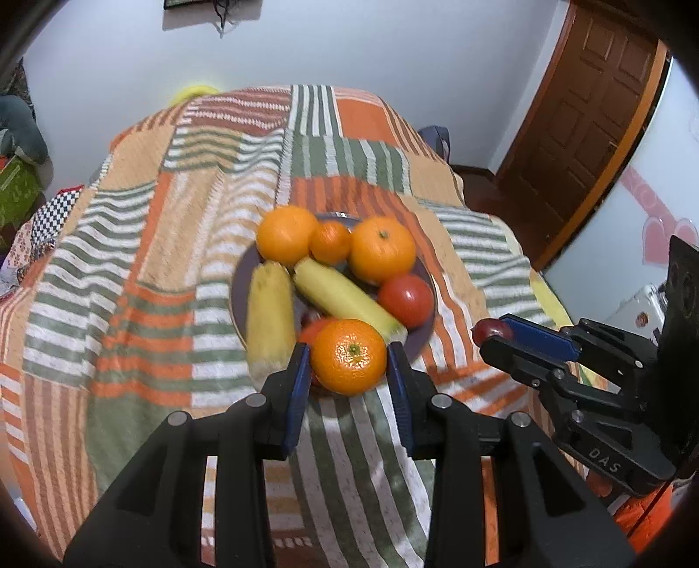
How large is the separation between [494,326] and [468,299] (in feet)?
0.455

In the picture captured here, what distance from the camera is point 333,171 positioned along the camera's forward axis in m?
0.369

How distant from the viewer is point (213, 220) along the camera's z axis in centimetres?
28.8

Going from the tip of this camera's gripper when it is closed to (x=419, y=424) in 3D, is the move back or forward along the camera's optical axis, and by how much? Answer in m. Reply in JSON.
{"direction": "back", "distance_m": 0.059}

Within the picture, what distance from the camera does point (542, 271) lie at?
3.784 feet

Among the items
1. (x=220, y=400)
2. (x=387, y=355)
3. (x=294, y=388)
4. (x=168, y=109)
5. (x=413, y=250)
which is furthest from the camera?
(x=168, y=109)

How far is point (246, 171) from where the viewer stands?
1.106 ft

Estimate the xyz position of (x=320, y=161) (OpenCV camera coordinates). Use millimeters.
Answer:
(-48, -184, 381)

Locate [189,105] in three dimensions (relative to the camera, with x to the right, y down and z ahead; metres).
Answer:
(-0.300, -0.326, 0.350)

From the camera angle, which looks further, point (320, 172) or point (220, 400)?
point (320, 172)

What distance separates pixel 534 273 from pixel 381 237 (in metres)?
0.315

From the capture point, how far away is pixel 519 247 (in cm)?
40.0

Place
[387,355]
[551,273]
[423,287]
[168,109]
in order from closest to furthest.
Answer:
[387,355], [423,287], [168,109], [551,273]

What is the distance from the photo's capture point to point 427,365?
0.223 metres

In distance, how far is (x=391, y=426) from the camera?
18.4 cm

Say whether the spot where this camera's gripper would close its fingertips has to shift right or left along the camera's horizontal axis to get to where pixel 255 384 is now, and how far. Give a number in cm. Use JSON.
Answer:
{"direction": "left", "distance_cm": 6.2}

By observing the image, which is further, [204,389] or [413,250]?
[413,250]

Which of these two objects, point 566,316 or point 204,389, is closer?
point 204,389

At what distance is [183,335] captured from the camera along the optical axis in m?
0.203

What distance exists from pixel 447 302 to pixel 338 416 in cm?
15.9

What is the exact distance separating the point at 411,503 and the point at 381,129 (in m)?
0.587

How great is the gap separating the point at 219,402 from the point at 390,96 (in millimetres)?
1539

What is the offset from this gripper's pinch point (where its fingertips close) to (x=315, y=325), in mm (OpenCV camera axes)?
(-25, -4, 58)

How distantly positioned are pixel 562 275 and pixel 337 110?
4.135ft

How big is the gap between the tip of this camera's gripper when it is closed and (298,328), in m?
0.104

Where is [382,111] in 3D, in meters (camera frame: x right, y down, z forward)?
(0.072, -0.397, 0.533)

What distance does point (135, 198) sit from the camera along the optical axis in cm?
27.5
